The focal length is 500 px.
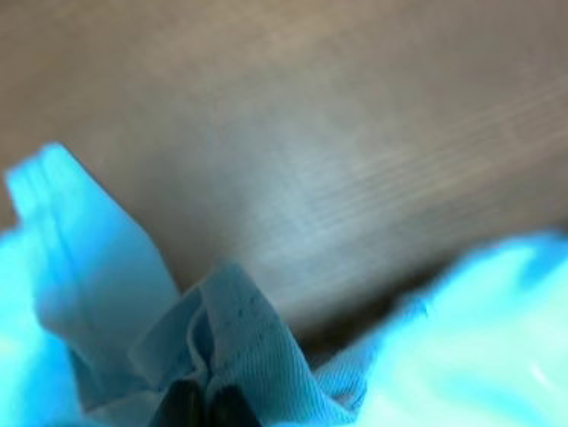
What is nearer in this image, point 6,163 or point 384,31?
point 6,163

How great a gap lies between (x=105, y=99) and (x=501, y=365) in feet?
0.643

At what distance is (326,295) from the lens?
0.675 feet

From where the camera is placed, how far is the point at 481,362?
0.685ft

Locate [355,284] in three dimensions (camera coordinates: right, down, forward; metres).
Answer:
(0.028, 0.029, 0.208)

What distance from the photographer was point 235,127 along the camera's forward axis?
0.210m

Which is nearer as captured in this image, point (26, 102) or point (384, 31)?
point (26, 102)

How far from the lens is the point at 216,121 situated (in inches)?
8.23

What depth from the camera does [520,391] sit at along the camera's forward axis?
21.1cm

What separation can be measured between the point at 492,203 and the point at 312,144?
0.077m

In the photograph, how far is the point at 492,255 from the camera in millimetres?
215

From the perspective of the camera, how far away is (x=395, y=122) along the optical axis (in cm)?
21.7

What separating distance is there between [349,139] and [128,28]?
106 mm

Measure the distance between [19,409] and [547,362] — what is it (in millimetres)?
215

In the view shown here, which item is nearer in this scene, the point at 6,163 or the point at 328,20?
the point at 6,163

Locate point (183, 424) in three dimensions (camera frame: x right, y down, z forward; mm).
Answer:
(-15, 31, 71)

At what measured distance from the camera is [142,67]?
208 millimetres

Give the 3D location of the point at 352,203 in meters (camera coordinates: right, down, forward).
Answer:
(0.027, -0.004, 0.211)

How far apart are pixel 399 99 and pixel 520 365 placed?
0.118 metres

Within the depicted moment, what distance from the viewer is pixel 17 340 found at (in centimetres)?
18.8

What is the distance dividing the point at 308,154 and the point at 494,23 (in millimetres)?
97
